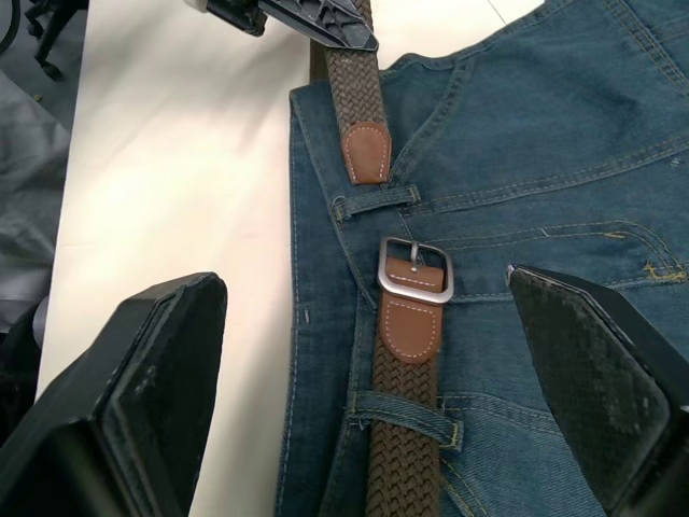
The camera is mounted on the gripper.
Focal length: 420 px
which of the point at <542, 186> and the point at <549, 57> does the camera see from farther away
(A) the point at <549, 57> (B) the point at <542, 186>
A

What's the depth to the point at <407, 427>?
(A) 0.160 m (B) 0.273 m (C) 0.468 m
A

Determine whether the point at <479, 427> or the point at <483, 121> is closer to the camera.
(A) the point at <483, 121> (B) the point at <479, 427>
B

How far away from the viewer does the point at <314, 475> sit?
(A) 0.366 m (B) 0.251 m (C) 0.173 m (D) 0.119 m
C

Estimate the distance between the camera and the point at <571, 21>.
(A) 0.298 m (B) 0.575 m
A

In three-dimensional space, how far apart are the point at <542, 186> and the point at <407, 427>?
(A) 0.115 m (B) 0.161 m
B

